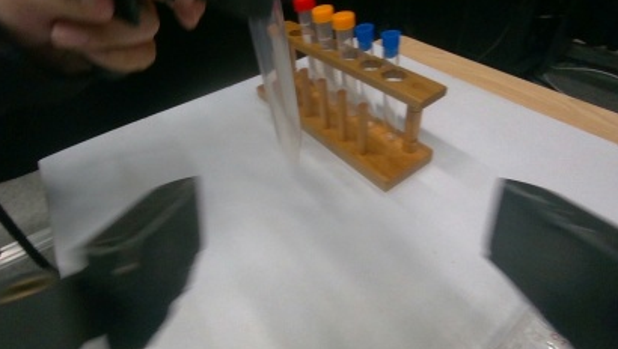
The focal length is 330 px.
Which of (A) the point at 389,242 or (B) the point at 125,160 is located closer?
(A) the point at 389,242

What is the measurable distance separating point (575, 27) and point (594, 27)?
1.471 feet

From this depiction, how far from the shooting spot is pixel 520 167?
0.32 metres

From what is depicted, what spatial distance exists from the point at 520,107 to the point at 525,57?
51.00 inches

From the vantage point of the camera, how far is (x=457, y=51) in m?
1.43

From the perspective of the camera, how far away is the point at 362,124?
0.30 metres

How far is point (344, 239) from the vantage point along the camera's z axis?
27.6 cm

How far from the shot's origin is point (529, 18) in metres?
1.27

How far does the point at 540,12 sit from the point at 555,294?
1680mm

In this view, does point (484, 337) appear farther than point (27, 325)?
Yes

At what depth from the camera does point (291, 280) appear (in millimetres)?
254

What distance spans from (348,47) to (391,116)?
0.08 metres

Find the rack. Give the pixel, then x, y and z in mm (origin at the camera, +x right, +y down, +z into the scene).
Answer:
(380, 157), at (71, -17, 324)

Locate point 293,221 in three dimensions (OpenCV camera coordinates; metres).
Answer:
(-0.014, 0.043, 0.294)

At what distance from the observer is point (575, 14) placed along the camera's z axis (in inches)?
49.86

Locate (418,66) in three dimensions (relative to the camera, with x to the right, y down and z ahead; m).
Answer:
(0.162, -0.160, 0.485)

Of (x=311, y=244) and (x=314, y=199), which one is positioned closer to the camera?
(x=311, y=244)

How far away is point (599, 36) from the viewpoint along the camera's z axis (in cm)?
167.8
